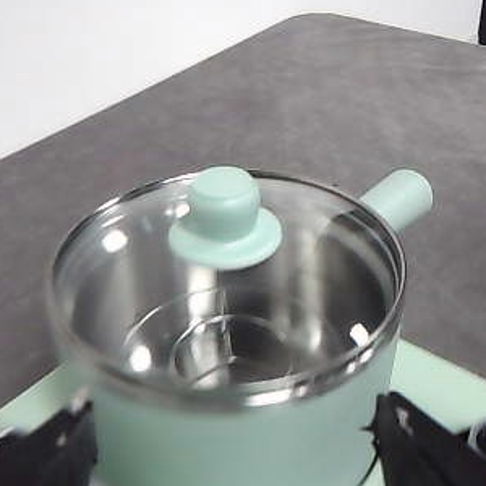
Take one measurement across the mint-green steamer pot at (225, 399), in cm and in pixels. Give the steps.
Physical size ≈ 13.4 cm
Edges: (64, 350), (393, 356)
Apparent size = √((393 − 64)² + (356 − 350)²) = 329 px
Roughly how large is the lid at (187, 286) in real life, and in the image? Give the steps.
Physical size ≈ 15.5 cm
Edges: (47, 286), (402, 286)
Apparent size = 402 − 47 = 355 px
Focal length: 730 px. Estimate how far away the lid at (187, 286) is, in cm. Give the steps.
Depth = focal length × physical size / apparent size = 730 × 15.5 / 355 = 31.9 cm
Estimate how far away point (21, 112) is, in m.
0.71
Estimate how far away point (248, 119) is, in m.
0.76
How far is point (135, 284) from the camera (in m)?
0.37
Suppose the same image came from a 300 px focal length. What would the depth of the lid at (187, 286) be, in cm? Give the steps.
Depth = focal length × physical size / apparent size = 300 × 15.5 / 355 = 13.1 cm
